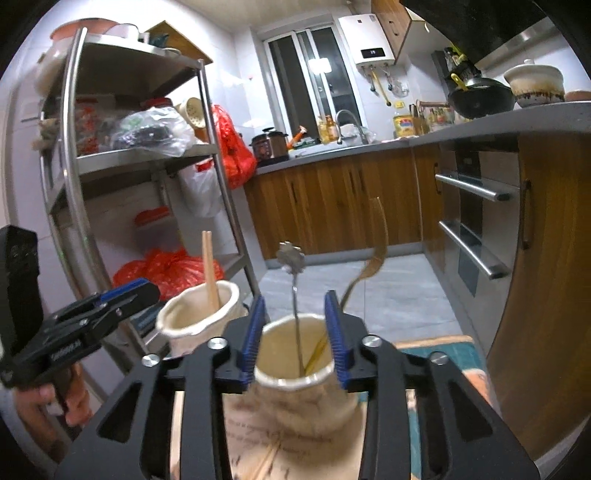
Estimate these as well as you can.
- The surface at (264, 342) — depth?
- 0.175 m
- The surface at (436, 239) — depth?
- 1.052 m
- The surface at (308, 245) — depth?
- 1.638 m
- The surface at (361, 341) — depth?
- 0.082 m
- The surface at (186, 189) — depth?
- 0.894 m
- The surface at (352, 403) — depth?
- 0.146 m
